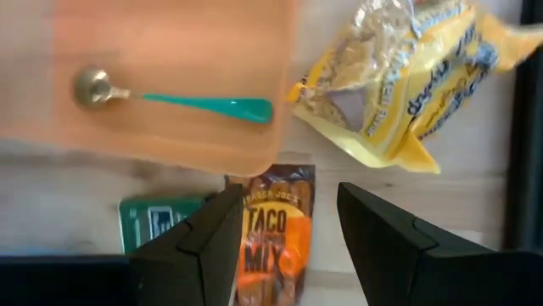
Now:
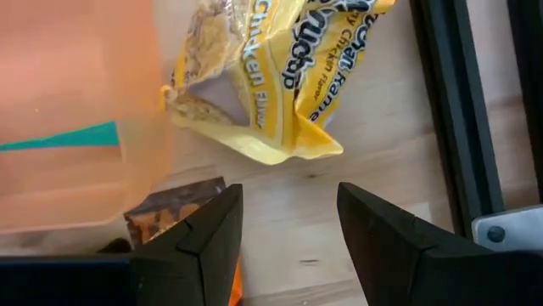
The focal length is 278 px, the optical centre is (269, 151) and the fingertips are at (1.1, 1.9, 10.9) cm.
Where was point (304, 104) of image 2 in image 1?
[417, 129]
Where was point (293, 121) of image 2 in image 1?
[402, 138]
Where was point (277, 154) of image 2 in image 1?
[374, 160]
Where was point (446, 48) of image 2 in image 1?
out of view
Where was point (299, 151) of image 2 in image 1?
[396, 163]
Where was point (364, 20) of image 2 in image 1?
[479, 75]
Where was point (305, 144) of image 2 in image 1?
[403, 158]
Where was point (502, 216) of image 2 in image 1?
out of view
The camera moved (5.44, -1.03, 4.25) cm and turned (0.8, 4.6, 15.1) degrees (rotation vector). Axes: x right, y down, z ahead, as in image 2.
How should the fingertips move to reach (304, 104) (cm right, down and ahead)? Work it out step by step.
Match in image 1: (417, 129)
Lens distortion: small
Corrected for the turn = (417, 129) rotated by (-0.8, -4.6, -15.1) degrees = (380, 100)
Shift in x = 380 - 304 = 76 px
Pixels from centre = 380 - 269 = 111 px
Depth = (focal length * move right - pixels from centre * move ahead) / shift = (278 * 5.44 - 111 * 4.25) / 76 = (1512.32 - 471.75) / 76 = 1040.57 / 76 = 13.7 cm
Right of the camera = (x - centre x) * depth / focal length = (304 - 269) * 13.7 / 278 = 1.7 cm
Down from the camera = (y - centre y) * depth / focal length = (104 - 151) * 13.7 / 278 = -2.3 cm
From the fingertips = (right, down, depth) - fingertips = (1.7, -2.3, 13.7) - (1.1, 1.9, 10.9) = (0.6, -4.2, 2.8) cm
Would closing now pinch that exact spot? no
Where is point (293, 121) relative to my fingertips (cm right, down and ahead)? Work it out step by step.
Match in image 1: (402, 138)
Lens distortion: small
Corrected for the turn = (402, 138) rotated by (-0.8, -4.6, -15.1) degrees = (369, 112)
Shift in x = 369 - 293 = 76 px
Pixels from centre = 369 - 269 = 100 px
Depth = (focal length * move right - pixels from centre * move ahead) / shift = (278 * 5.44 - 100 * 4.25) / 76 = (1512.32 - 425) / 76 = 1087.32 / 76 = 14.3 cm
Right of the camera = (x - centre x) * depth / focal length = (293 - 269) * 14.3 / 278 = 1.2 cm
Down from the camera = (y - centre y) * depth / focal length = (121 - 151) * 14.3 / 278 = -1.5 cm
From the fingertips = (right, down, depth) - fingertips = (1.2, -1.5, 14.3) - (1.1, 1.9, 10.9) = (0.1, -3.4, 3.4) cm
Would closing now pinch that exact spot? no
